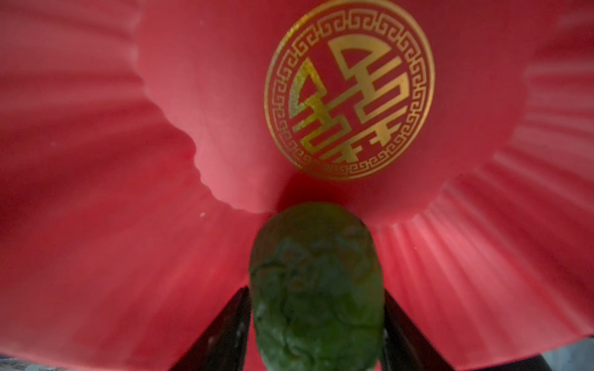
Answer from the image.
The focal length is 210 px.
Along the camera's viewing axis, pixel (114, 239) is 7.6cm out.
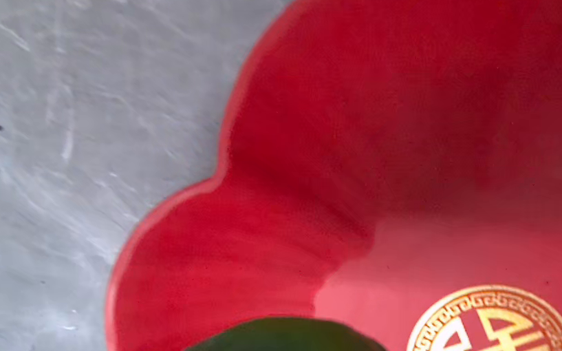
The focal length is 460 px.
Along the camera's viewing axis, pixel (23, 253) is 19.9cm out.
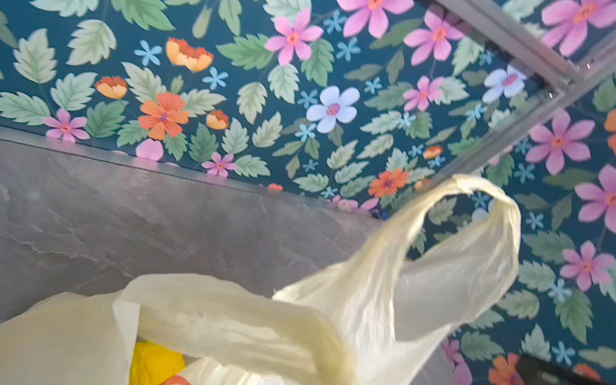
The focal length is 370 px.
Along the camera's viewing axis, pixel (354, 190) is 80.1cm out.
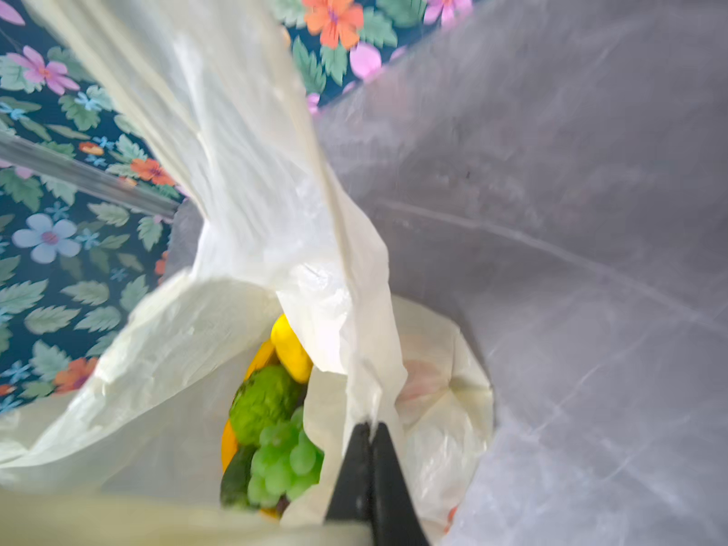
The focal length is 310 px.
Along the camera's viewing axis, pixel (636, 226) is 21.0cm out.
